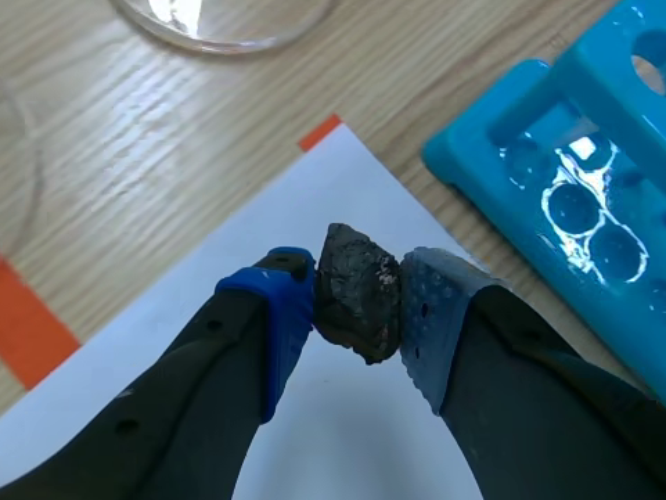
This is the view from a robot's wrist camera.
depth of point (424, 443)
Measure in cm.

Approximately 17.5 centimeters.

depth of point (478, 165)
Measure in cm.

Approximately 18.7 centimeters.

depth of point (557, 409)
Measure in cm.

Approximately 8.8 centimeters.

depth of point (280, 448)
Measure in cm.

Approximately 16.5 centimeters.

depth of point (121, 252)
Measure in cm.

Approximately 16.9 centimeters.

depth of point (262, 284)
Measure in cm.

Approximately 11.7 centimeters.

